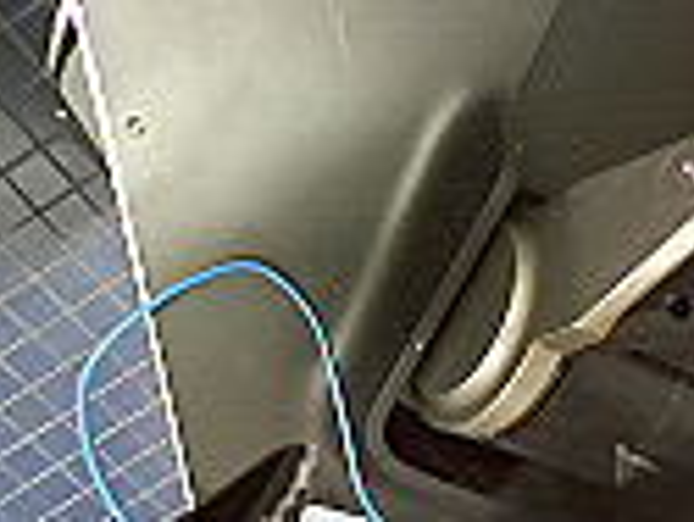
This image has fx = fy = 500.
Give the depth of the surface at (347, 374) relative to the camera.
around 11.5 in
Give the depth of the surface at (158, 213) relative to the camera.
around 10.4 in
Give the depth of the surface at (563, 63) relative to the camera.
around 12.8 in
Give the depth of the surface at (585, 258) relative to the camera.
around 8.1 in
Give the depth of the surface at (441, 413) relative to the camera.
around 9.8 in
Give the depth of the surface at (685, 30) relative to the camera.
around 13.5 in
